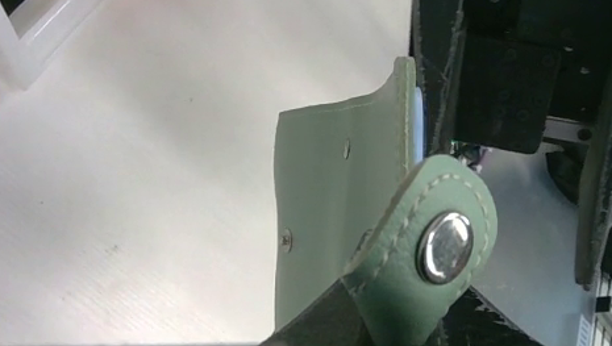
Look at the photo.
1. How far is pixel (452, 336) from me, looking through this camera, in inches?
3.0 in
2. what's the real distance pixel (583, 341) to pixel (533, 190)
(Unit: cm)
24.7 cm
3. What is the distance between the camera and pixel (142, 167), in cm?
44.6 cm
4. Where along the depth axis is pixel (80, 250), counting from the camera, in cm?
40.6 cm
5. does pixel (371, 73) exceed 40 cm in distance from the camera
Yes
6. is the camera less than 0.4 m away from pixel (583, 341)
No
